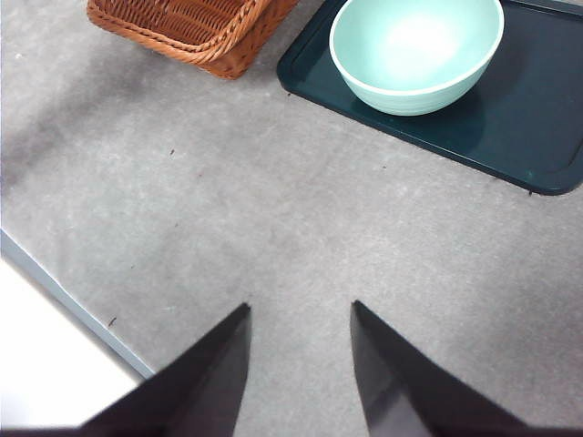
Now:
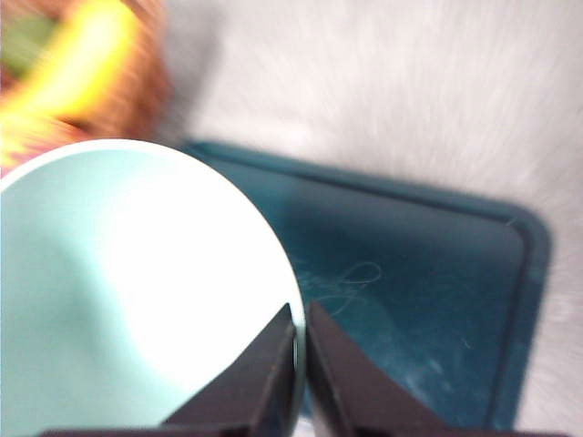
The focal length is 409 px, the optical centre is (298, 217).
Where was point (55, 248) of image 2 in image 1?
out of view
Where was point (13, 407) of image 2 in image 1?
out of view
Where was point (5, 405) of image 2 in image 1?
out of view
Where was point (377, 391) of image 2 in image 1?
on the gripper
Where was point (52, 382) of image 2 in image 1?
out of view
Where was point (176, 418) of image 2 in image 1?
on the gripper
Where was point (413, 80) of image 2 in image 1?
out of view
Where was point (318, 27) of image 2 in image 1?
out of view
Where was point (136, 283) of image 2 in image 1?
out of view
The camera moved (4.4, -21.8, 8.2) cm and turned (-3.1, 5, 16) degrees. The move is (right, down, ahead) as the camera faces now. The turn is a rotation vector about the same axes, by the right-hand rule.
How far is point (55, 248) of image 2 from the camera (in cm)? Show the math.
Same point in image 1: out of view, so can't triangulate
Estimated depth ≈ 15.8 cm
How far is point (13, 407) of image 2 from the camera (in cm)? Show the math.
Same point in image 1: out of view, so can't triangulate
Estimated depth ≈ 14.0 cm
